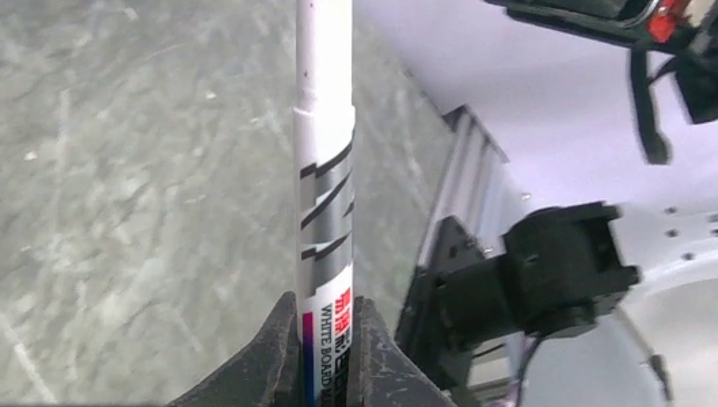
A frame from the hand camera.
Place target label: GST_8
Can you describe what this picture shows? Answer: A close view from a gripper holding a white marker upright over a scuffed grey surface, with blurred black equipment on the right.
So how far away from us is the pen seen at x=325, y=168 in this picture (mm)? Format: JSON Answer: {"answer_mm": 92}
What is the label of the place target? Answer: GST_8
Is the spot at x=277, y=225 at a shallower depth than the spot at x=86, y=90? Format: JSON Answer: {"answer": false}
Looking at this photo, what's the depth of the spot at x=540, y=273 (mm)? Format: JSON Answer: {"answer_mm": 405}
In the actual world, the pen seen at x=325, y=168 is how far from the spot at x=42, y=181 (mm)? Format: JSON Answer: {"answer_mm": 239}
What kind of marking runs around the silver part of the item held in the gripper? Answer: Dark diagonal stripes
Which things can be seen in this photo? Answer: A whiteboard marker, dark gripper fingers, a scuffed grey surface, and blurry black equipment near a white area.
